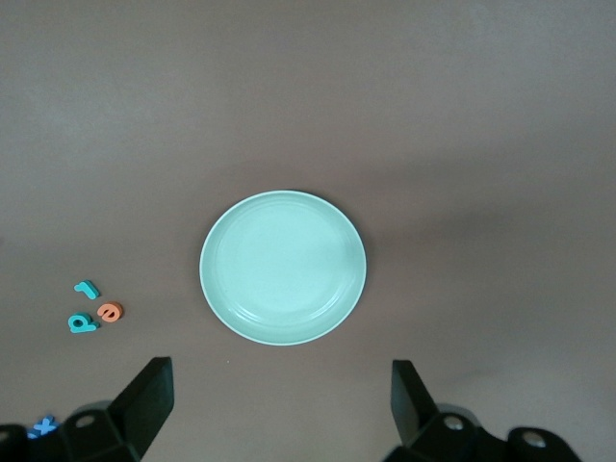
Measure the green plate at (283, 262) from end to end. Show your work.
Actual size: about 19.8 cm
Opposite edges: (200, 268), (366, 268)
Apparent size = 366 - 200 = 166 px
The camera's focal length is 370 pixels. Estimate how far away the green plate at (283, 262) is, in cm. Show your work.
Distance = focal length * actual size / apparent size = 370 * 19.8 / 166 = 44.1 cm
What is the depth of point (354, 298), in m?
0.47
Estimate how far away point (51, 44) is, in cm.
38.6
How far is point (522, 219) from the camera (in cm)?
47.5
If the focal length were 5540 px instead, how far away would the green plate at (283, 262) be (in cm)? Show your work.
Distance = focal length * actual size / apparent size = 5540 * 19.8 / 166 = 660.8 cm
